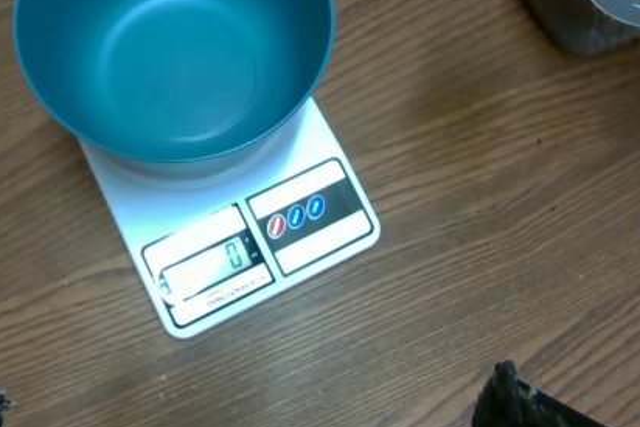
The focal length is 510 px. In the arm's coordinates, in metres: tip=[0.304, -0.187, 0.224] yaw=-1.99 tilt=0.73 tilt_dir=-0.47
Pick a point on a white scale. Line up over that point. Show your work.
White scale: at (260, 250)
Going straight down, the gripper lands at: (227, 372)
Error right in the picture ≈ 0.019 m
Error up in the picture ≈ 0.075 m
Picture right, in the arm's axes = (cos(yaw), sin(yaw)) = (cos(-1.99), sin(-1.99)) = (-0.407, -0.913)
Picture up, in the arm's axes = (-sin(yaw), cos(yaw)) = (0.913, -0.407)
Move = error right * picture right + error up * picture up = 0.019 * (-0.407, -0.913) + 0.075 * (0.913, -0.407) = (0.061, -0.048) m
New position = tip + move = (0.304, -0.187) + (0.061, -0.048) = (0.365, -0.235) m
Distance to move = sqrt(0.061^2 + (-0.048)^2) = 0.078 m
Lined up before moving (within 0.02 m)? 0.078 >= 0.02, so no
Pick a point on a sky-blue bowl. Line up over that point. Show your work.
Sky-blue bowl: at (174, 47)
Going straight down, the gripper lands at: (227, 372)
Error right in the picture ≈ -0.038 m
Error up in the picture ≈ 0.202 m
Picture right, in the arm's axes = (cos(yaw), sin(yaw)) = (cos(-1.99), sin(-1.99)) = (-0.407, -0.913)
Picture up, in the arm's axes = (-sin(yaw), cos(yaw)) = (0.913, -0.407)
Move = error right * picture right + error up * picture up = -0.038 * (-0.407, -0.913) + 0.202 * (0.913, -0.407) = (0.200, -0.048) m
New position = tip + move = (0.304, -0.187) + (0.200, -0.048) = (0.504, -0.235) m
Distance to move = sqrt(0.200^2 + (-0.048)^2) = 0.206 m
Lined up before moving (within 0.02 m)? 0.206 >= 0.02, so no
